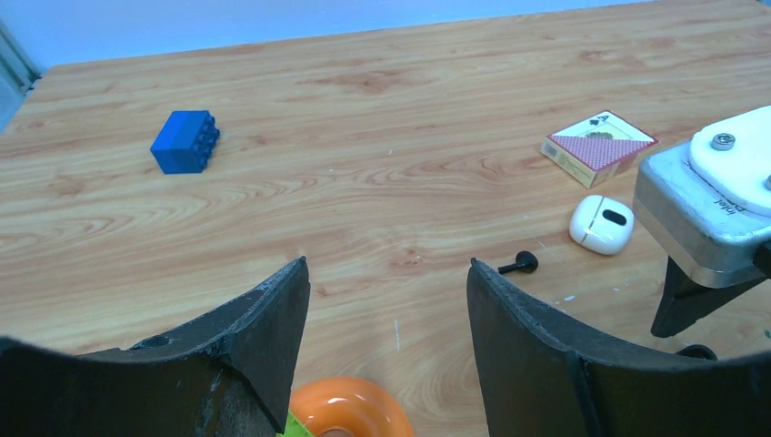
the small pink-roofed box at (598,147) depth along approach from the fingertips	21.1 cm
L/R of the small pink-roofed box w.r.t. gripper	right
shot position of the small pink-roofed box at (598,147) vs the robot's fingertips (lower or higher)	higher
